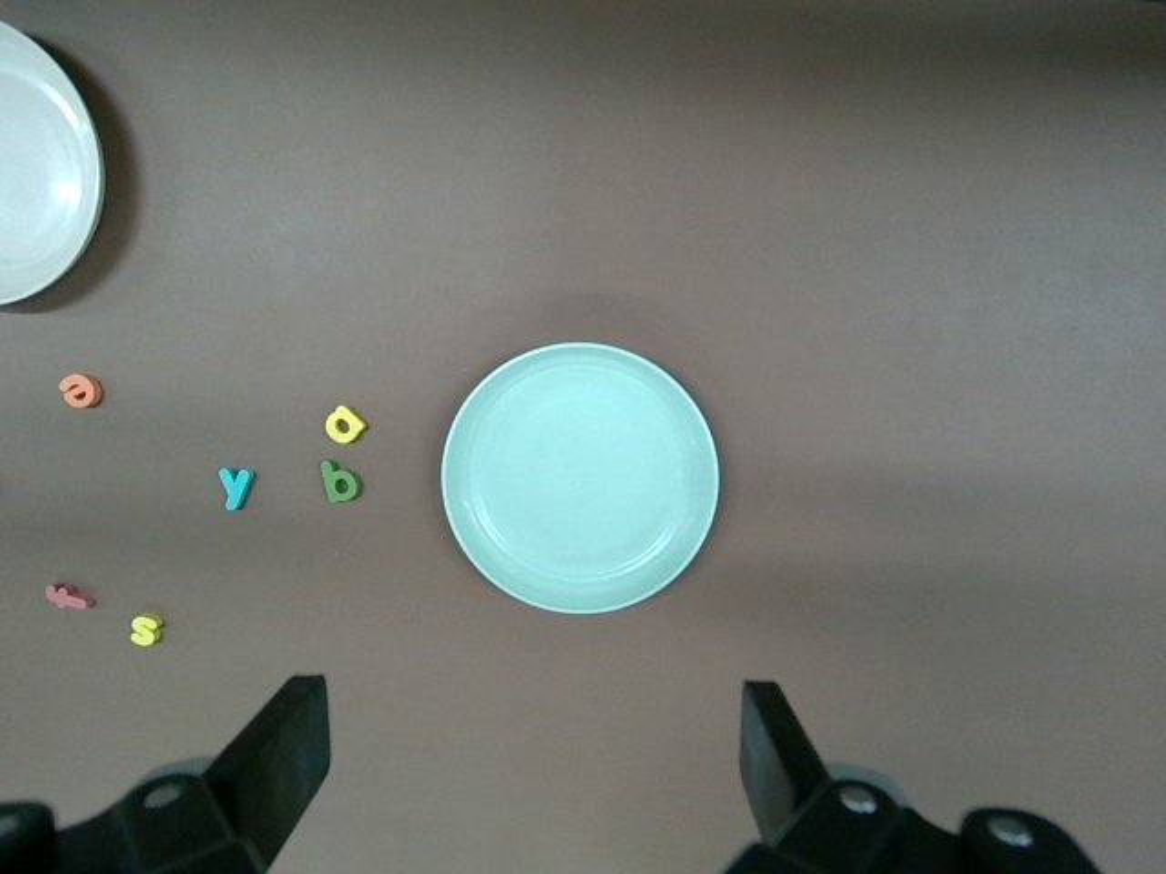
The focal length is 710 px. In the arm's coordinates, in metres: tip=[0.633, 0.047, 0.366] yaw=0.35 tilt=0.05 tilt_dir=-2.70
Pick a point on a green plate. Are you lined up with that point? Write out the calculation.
Green plate: pixel (580, 477)
Spot straight below the gripper: (593, 461)
Gap right in the image ≈ -0.011 m
Gap up in the image ≈ -0.013 m
Image right, in the arm's axes = (cos(yaw), sin(yaw)) = (cos(0.35), sin(0.35)) = (0.939, 0.343)
Image up, in the arm's axes = (-sin(yaw), cos(yaw)) = (-0.343, 0.939)
Move = gap right × image right + gap up × image up = -0.011 × (0.939, 0.343) + (-0.013) × (-0.343, 0.939) = (-0.006, -0.016) m
Goal = tip + move = (0.633, 0.047) + (-0.006, -0.016) = (0.627, 0.031) m
Length of the move = √((-0.006)² + (-0.016)²) = 0.017 m
Lined up (within 0.02 m)? 0.017 < 0.02, so yes
